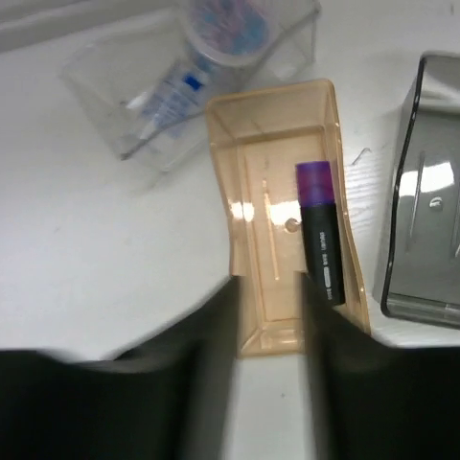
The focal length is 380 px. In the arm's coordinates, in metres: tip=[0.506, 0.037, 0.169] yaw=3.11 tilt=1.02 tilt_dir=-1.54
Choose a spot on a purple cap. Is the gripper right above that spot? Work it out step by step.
Purple cap: pixel (314, 181)
Where the gripper would land: (296, 284)
Gap right in the image ≈ 0.017 m
Gap up in the image ≈ 0.073 m
Image right, in the arm's axes = (cos(yaw), sin(yaw)) = (cos(3.11), sin(3.11)) = (-1.000, 0.032)
Image up, in the arm's axes = (-sin(yaw), cos(yaw)) = (-0.032, -1.000)
Move = gap right * image right + gap up * image up = 0.017 * (-1.000, 0.032) + 0.073 * (-0.032, -1.000) = (-0.019, -0.072) m
New position = tip + move = (0.506, 0.037) + (-0.019, -0.072) = (0.487, -0.035) m
Length of the move = sqrt((-0.019)^2 + (-0.072)^2) = 0.074 m
Lined up (within 0.02 m)? 0.074 >= 0.02, so no
